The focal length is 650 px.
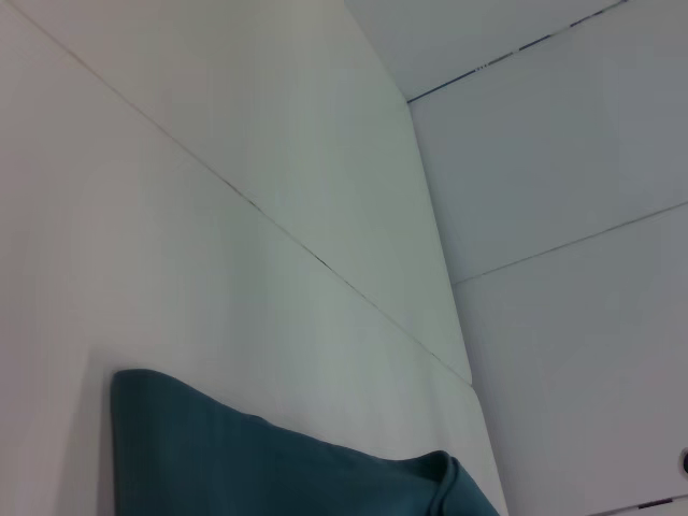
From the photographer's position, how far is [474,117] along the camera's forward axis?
1.16 metres

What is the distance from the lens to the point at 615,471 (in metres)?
0.85

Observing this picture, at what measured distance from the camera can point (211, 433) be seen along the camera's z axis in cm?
34.3

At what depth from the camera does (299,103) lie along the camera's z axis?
69.4 cm

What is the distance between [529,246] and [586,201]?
0.11m

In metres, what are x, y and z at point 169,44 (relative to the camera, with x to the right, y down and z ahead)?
(-0.122, -0.159, 0.481)

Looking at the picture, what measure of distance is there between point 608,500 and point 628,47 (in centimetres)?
69.1

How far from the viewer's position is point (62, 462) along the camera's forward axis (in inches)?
10.63

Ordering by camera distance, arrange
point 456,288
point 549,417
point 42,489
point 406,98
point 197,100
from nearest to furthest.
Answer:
1. point 42,489
2. point 197,100
3. point 549,417
4. point 456,288
5. point 406,98

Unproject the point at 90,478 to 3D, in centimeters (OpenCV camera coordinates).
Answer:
(-10.4, 9.2, 27.9)

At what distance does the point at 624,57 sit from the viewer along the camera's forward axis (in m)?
1.05

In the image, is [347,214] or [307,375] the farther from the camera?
[347,214]

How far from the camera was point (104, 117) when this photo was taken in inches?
14.89

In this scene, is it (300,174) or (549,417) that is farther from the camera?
(549,417)

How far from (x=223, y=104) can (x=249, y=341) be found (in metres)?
0.20

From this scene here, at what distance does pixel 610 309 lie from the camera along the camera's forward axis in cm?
92.8

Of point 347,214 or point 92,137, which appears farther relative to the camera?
point 347,214

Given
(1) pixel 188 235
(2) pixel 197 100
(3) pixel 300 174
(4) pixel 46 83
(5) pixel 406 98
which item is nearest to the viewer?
(4) pixel 46 83

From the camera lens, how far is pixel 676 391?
0.85m

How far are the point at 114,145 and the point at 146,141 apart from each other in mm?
33

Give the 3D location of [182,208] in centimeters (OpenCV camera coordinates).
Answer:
(-9.9, -3.4, 41.7)

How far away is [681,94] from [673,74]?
0.124 ft

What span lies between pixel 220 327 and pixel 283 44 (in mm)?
411
